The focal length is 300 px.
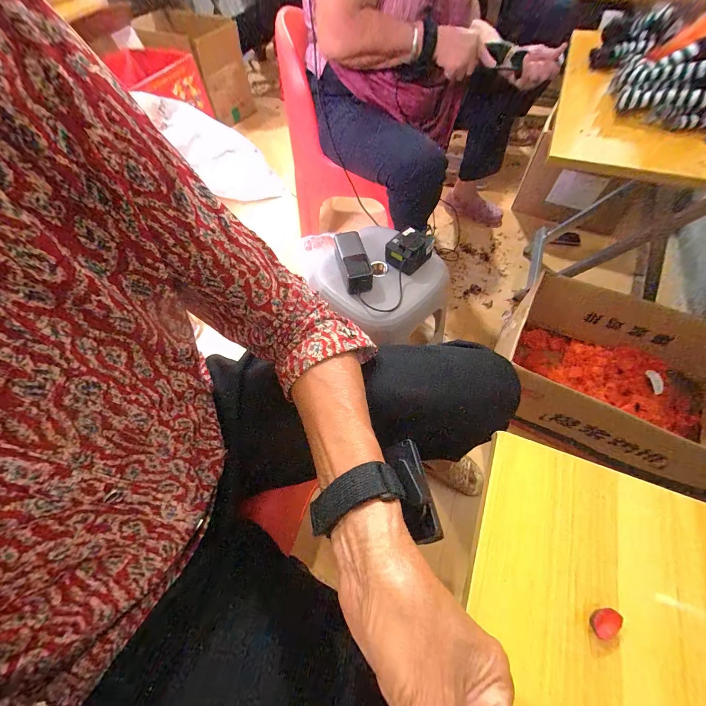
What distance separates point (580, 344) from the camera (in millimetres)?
818

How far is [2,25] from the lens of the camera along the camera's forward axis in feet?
0.412

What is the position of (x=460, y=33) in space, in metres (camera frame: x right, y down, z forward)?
(0.232, -0.688, 0.646)

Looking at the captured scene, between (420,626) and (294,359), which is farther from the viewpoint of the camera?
(294,359)

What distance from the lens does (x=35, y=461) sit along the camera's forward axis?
0.551 feet

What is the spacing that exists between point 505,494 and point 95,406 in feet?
1.000

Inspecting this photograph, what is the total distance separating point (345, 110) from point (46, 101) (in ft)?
2.483

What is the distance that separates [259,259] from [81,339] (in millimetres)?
138

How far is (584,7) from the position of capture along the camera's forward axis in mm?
963

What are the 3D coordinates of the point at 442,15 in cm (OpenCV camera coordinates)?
(22.7, -85.5, 76.1)

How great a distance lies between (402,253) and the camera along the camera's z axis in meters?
0.609

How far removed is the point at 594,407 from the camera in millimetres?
582

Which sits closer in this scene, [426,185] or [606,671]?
[606,671]

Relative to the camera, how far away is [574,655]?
0.629ft

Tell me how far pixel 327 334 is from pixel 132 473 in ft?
0.624

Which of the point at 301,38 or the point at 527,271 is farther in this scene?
the point at 527,271

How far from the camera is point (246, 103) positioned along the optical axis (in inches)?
67.85

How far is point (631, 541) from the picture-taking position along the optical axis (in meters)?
0.220

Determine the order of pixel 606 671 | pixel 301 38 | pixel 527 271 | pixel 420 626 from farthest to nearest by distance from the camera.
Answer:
pixel 527 271, pixel 301 38, pixel 606 671, pixel 420 626

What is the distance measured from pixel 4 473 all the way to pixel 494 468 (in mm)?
322

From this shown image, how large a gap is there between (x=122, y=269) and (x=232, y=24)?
2.487 metres

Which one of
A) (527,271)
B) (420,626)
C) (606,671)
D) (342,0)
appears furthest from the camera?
(527,271)

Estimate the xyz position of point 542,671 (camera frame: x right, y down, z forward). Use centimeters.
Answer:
(12.0, 20.2, 19.0)
